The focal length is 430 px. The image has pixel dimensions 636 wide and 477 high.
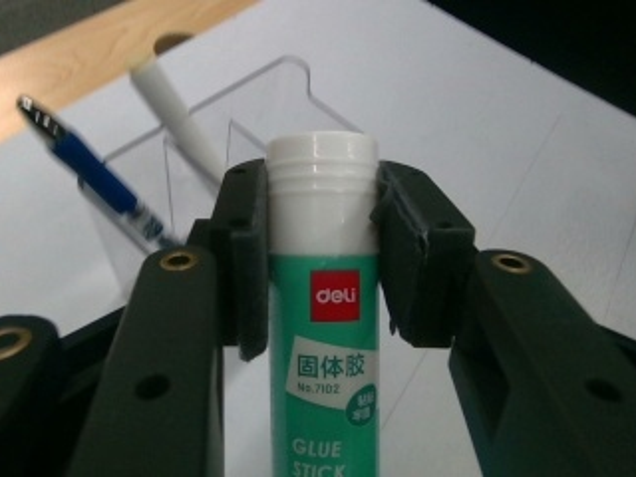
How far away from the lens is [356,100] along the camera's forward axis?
0.377 m

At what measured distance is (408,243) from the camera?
0.282 feet

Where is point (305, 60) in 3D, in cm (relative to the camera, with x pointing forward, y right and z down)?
(39.2, -1.2, -16.2)

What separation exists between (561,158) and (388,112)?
0.162m

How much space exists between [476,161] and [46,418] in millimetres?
364

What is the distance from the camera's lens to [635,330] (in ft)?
1.023

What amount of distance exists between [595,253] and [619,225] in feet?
0.149

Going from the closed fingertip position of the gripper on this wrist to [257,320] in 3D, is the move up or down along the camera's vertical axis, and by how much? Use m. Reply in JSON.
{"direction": "down", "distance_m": 0.020}

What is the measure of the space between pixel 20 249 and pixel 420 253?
25.0 cm

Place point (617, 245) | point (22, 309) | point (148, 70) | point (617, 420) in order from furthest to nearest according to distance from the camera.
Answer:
point (617, 245)
point (22, 309)
point (148, 70)
point (617, 420)

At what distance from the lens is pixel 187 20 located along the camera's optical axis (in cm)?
41.2

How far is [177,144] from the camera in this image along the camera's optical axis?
0.587 ft

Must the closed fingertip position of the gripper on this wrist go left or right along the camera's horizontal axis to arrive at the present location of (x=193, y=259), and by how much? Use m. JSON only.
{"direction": "left", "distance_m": 0.021}

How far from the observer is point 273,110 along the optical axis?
237 mm

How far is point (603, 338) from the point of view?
0.064 meters

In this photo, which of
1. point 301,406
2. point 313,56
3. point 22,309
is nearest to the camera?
point 301,406

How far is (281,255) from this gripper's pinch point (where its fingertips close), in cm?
1.4

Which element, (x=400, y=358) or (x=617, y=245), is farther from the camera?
(x=617, y=245)

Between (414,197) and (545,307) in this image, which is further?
(414,197)

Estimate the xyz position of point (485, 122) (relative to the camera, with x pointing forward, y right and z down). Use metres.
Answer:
(0.401, 0.152, -0.106)

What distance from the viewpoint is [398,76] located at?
1.342ft

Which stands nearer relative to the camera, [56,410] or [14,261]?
[56,410]

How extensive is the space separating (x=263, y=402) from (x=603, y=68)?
51.7cm

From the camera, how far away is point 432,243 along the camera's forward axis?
8.0 cm

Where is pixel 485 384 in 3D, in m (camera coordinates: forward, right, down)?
(0.076, 0.029, 0.025)

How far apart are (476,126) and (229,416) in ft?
1.048

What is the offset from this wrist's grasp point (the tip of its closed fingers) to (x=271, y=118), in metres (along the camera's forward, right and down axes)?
(0.133, -0.025, -0.063)
